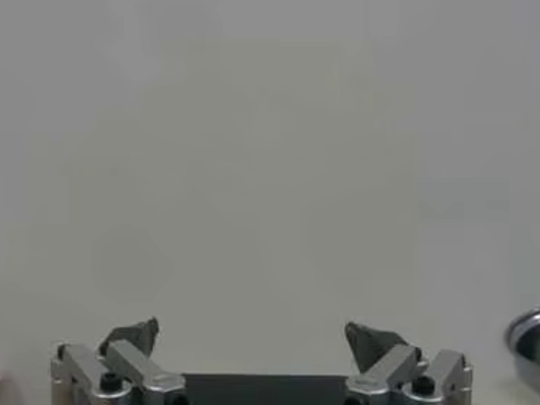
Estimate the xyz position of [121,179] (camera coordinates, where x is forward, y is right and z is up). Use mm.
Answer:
(653, -209, 32)

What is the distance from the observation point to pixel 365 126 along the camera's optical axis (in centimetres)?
65.4

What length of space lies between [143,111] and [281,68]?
0.655ft

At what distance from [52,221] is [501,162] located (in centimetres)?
62.3

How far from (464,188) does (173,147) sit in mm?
398

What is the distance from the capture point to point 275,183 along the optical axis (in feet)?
2.146

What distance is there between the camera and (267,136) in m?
0.653

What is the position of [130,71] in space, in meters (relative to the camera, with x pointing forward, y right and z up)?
(0.652, -0.196, 0.183)

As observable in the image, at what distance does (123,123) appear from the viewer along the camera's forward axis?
0.652 metres

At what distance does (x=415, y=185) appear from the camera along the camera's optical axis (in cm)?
65.4

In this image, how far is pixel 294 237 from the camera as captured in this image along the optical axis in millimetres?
654

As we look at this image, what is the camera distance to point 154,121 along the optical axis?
2.140 ft

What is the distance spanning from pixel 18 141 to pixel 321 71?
1.439 ft

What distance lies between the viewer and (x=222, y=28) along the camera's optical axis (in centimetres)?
65.2

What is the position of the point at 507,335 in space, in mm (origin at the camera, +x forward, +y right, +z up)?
(393, 191, -107)

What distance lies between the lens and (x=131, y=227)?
65.3 centimetres

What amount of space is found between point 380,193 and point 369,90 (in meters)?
0.141

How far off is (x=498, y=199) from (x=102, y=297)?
0.559 m
